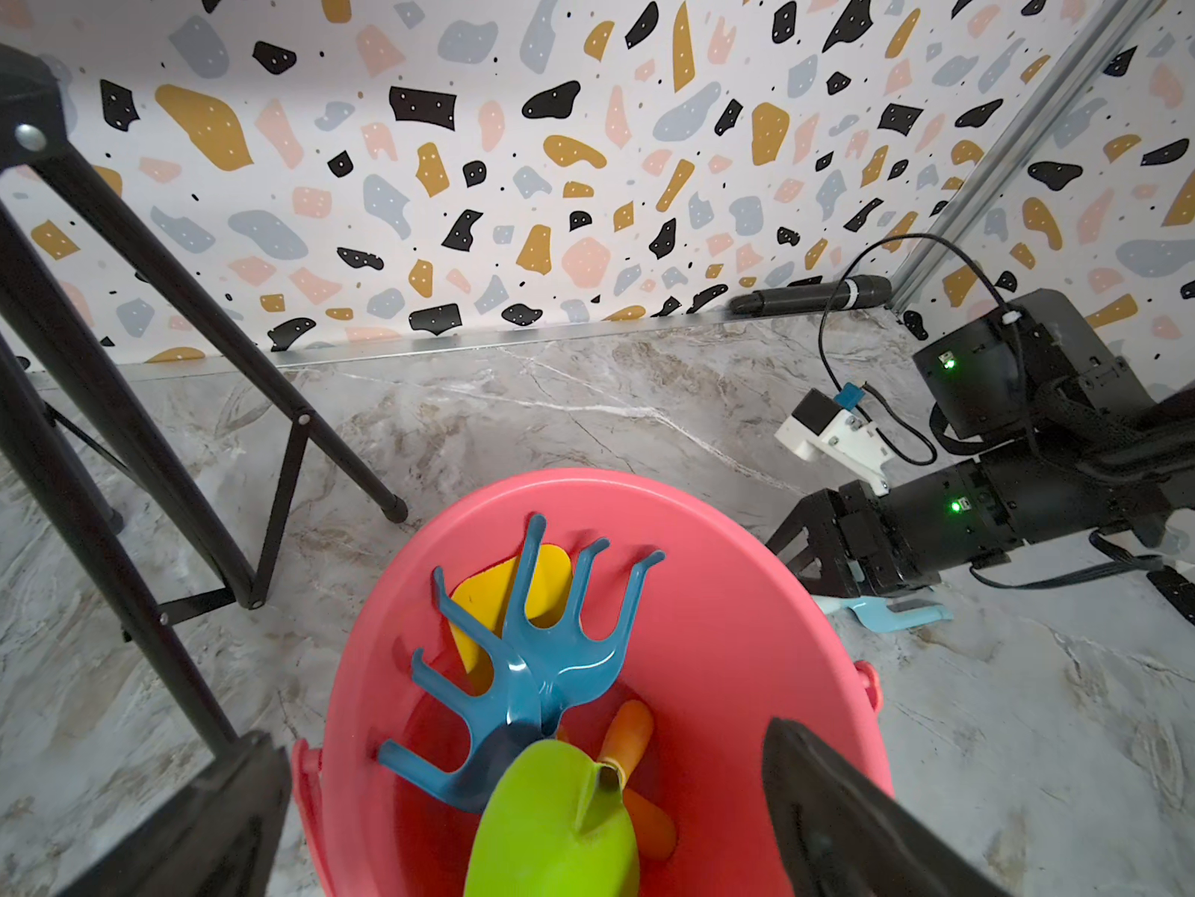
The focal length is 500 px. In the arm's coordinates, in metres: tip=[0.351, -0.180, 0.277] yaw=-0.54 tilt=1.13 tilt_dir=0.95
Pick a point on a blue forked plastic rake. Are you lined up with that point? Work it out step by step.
Blue forked plastic rake: at (539, 660)
Spot straight below the gripper: (474, 820)
Error right in the image: about 0.032 m
Error up in the image: about 0.067 m
Image right, in the arm's axes = (cos(yaw), sin(yaw)) = (cos(-0.54), sin(-0.54)) = (0.858, -0.514)
Image up, in the arm's axes = (-sin(yaw), cos(yaw)) = (0.514, 0.858)
Move = error right * image right + error up * image up = 0.032 * (0.858, -0.514) + 0.067 * (0.514, 0.858) = (0.062, 0.041) m
Goal = tip + move = (0.351, -0.180) + (0.062, 0.041) = (0.413, -0.139) m
Length of the move = sqrt(0.062^2 + 0.041^2) = 0.074 m
Lined up (within 0.02 m)? 0.074 >= 0.02, so no
